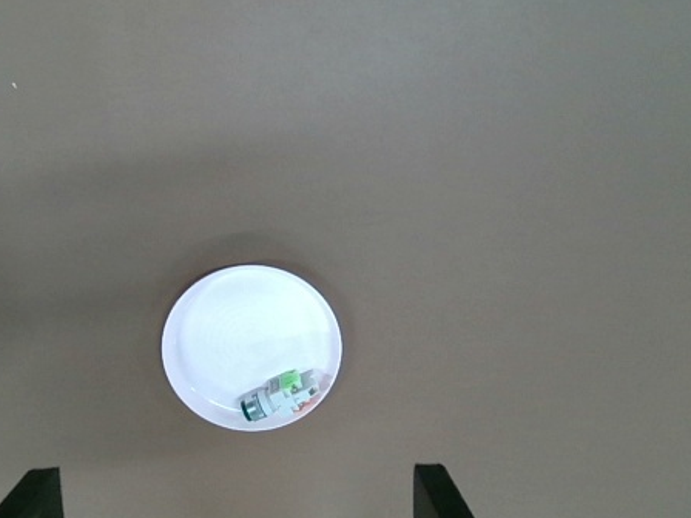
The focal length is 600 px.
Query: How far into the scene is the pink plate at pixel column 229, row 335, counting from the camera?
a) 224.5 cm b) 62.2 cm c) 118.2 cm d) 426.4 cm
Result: b
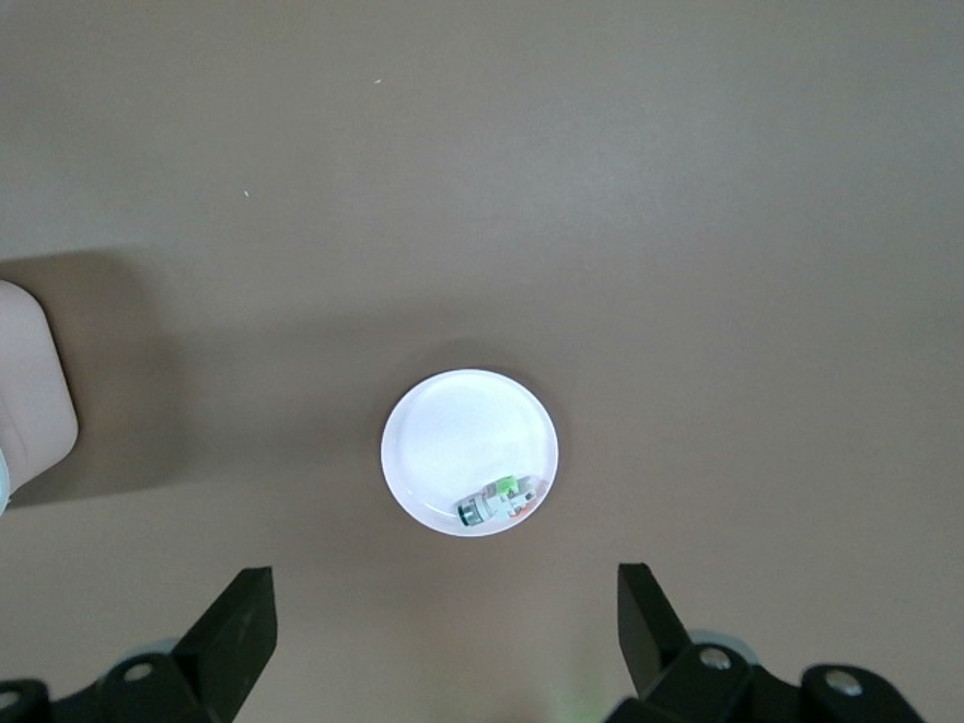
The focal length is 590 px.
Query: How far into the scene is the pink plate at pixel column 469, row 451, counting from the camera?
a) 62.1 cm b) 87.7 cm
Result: a
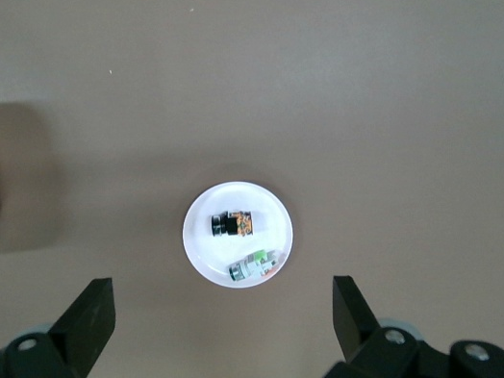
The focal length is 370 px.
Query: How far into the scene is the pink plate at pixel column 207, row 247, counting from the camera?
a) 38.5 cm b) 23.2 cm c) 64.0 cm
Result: c
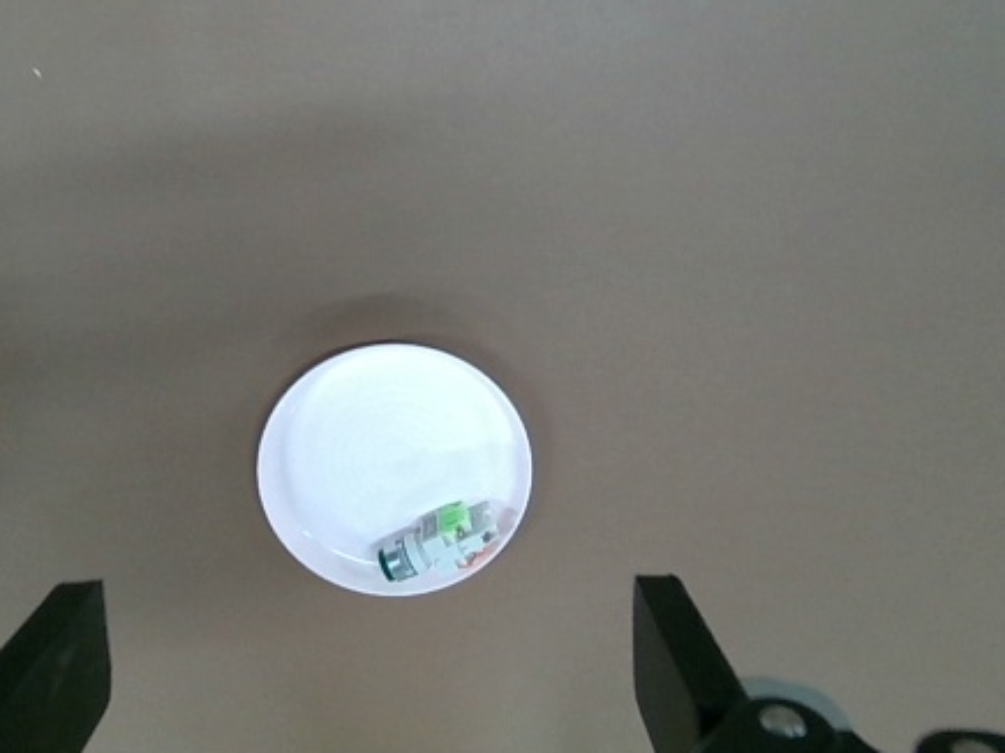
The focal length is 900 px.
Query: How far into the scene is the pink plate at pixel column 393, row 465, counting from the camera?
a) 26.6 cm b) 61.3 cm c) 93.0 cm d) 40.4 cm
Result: b
